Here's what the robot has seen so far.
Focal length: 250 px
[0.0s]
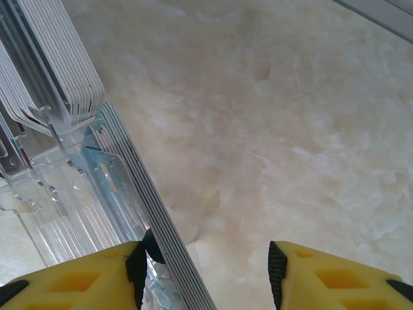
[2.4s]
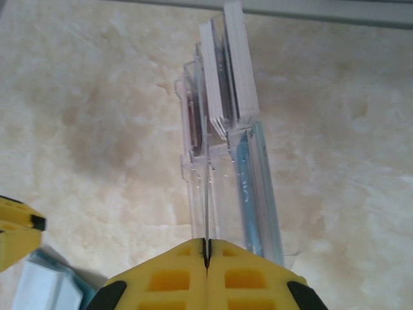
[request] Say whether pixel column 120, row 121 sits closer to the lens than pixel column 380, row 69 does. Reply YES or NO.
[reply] NO
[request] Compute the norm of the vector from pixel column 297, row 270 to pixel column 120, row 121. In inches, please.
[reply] Somewhere around 11 inches.
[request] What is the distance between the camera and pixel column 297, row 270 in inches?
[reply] I'd say 9 inches.
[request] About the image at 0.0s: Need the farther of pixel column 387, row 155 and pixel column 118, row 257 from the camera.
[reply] Looks like pixel column 387, row 155.
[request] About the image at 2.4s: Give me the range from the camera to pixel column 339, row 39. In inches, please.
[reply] Roughly 10 inches from the viewpoint.
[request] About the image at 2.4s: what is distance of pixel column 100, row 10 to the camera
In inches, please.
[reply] Looks like 16 inches.
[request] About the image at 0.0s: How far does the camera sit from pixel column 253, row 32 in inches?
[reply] Roughly 8 inches from the viewpoint.
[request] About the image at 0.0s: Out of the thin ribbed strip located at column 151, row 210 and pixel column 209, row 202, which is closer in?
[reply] The closer one is the thin ribbed strip located at column 151, row 210.
